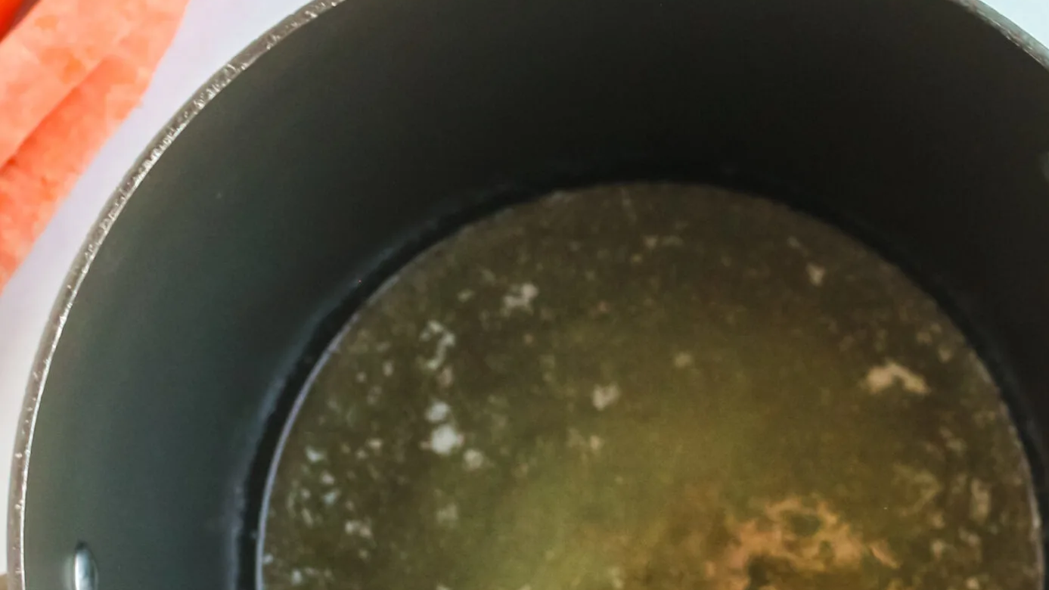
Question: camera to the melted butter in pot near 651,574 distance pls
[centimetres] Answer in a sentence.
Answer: Relative to the camera, the melted butter in pot near 651,574 sits at a depth of 55.8 centimetres.

